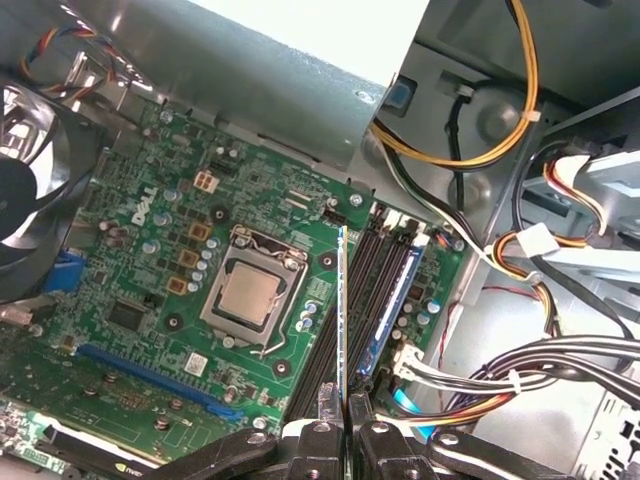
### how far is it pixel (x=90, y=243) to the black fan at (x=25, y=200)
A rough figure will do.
88 mm

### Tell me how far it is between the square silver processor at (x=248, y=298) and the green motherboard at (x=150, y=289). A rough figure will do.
65 mm

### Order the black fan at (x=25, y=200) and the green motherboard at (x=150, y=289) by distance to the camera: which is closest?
the black fan

